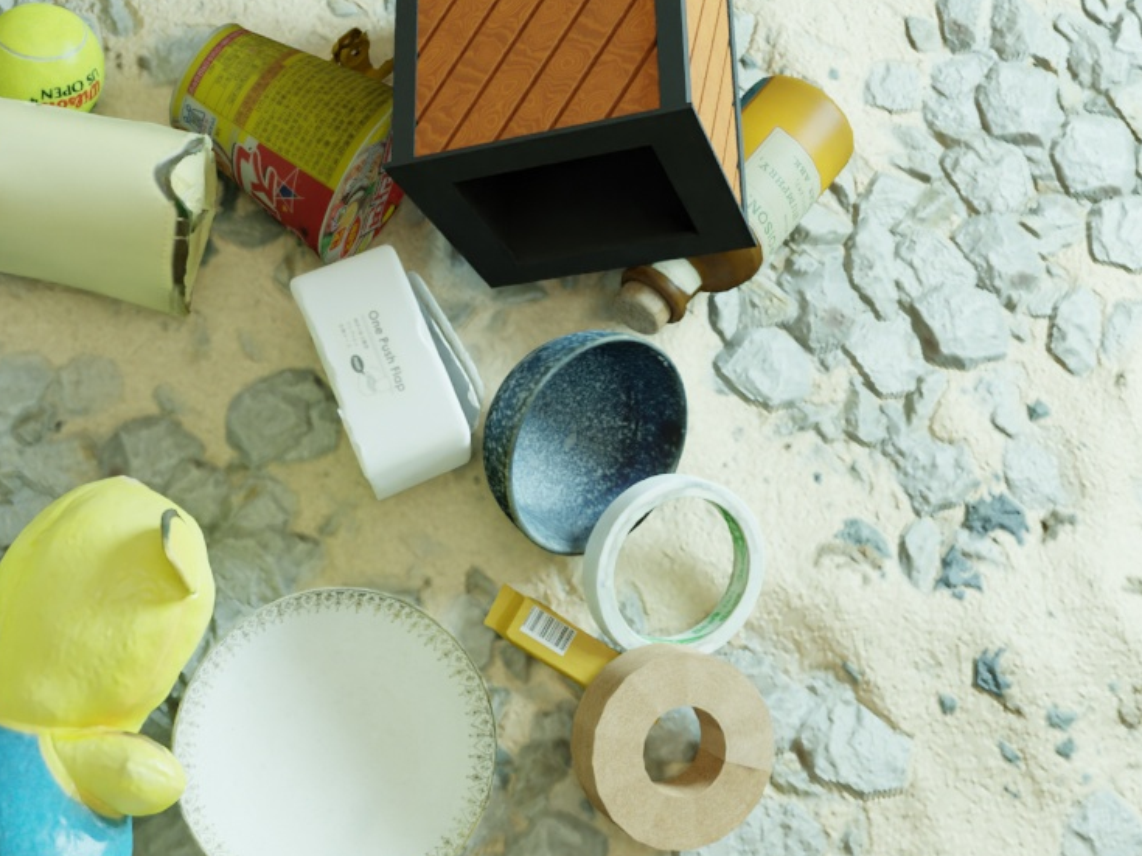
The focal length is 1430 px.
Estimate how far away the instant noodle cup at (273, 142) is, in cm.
74.0
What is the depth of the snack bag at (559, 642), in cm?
70.9
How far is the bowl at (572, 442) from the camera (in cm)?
71.4
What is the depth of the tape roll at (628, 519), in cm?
70.9
